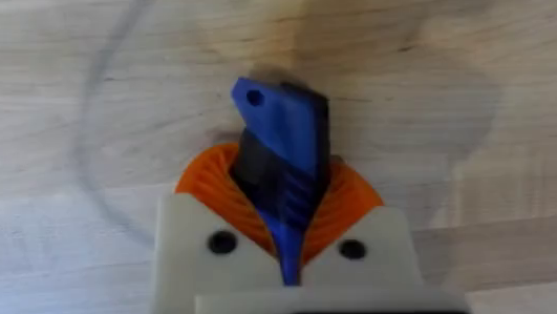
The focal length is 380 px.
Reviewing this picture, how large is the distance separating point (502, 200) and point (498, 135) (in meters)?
0.039

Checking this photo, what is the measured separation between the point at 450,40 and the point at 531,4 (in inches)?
1.68

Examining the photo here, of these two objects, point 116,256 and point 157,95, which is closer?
point 157,95

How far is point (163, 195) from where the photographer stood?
0.209 metres

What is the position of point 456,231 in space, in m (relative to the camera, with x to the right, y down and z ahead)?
(0.104, 0.043, 0.223)

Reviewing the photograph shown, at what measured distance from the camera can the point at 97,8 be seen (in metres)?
0.179

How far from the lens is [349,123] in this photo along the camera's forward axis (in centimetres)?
20.1

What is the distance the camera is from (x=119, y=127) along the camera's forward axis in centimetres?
19.6

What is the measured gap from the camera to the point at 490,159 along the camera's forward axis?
0.210 meters

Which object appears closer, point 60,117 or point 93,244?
point 60,117

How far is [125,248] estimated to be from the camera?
21.8 centimetres

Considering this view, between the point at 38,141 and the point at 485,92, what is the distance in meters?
0.232

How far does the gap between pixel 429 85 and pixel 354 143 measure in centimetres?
4.9

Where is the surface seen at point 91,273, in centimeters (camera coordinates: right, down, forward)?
(-10.6, 6.6, 22.2)

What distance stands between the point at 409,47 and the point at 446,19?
0.022 meters

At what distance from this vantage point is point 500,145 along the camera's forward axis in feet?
0.683

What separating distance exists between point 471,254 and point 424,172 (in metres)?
0.063

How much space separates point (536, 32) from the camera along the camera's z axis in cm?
19.0

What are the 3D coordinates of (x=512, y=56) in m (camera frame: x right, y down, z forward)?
(0.120, -0.052, 0.193)

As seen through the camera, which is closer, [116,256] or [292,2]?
[292,2]

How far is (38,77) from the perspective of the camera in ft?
0.614
